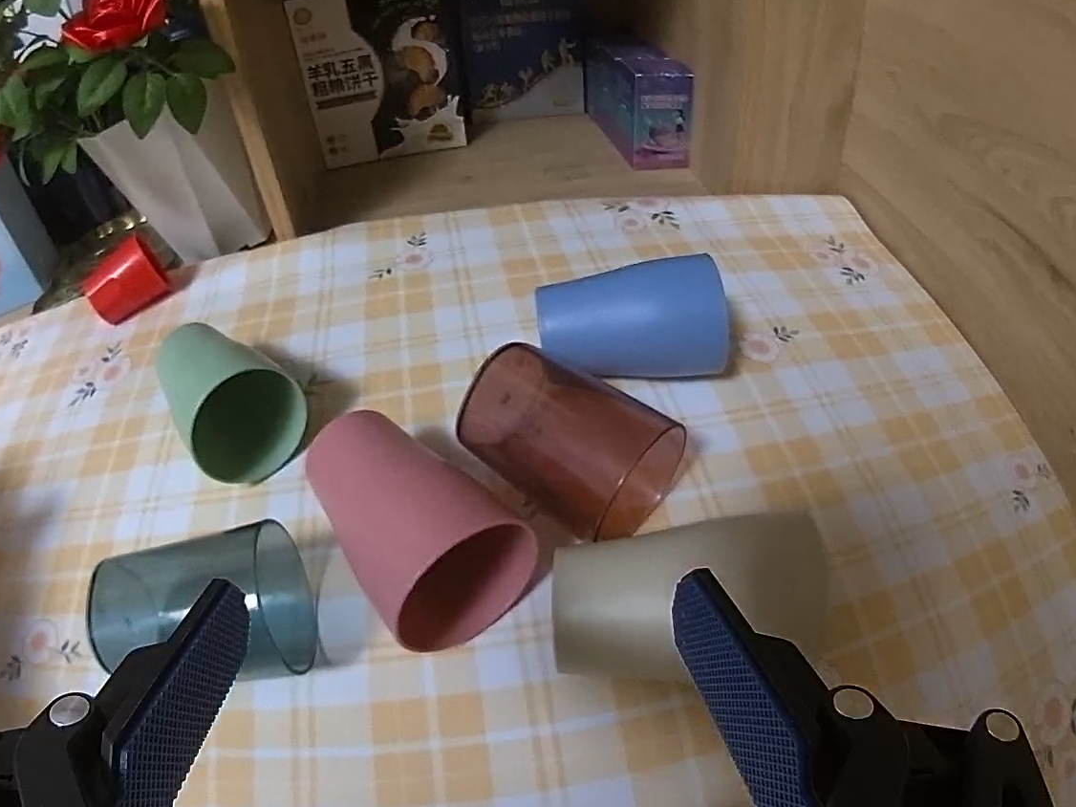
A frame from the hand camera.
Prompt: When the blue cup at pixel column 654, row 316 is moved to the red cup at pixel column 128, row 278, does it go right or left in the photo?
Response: left

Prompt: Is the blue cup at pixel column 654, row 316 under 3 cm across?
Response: no

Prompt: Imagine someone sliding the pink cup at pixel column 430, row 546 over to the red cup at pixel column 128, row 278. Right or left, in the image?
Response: left

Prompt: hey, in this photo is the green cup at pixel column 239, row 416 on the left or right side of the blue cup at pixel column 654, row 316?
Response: left

